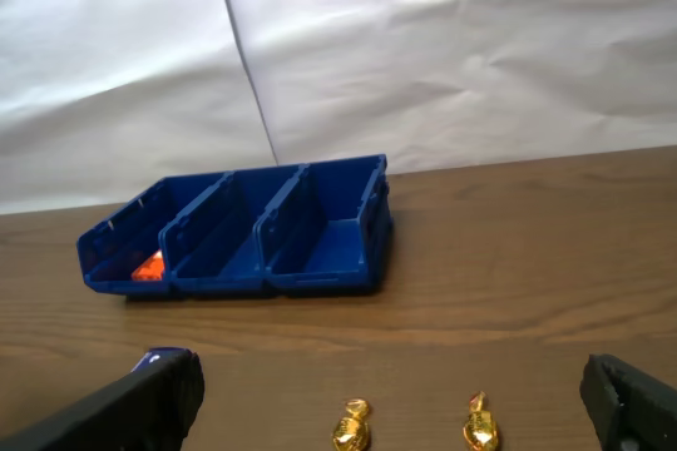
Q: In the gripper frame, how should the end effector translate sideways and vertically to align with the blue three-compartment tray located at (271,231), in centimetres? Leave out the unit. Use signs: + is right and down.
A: [-12.2, 10.9]
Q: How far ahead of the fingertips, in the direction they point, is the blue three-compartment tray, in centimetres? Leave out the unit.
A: 26.1
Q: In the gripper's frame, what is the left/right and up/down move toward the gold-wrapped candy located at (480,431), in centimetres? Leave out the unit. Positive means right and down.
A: [4.8, 14.5]
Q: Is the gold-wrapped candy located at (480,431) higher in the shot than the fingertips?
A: no
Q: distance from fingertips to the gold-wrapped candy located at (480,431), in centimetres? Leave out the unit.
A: 17.3
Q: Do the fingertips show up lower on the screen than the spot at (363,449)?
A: no
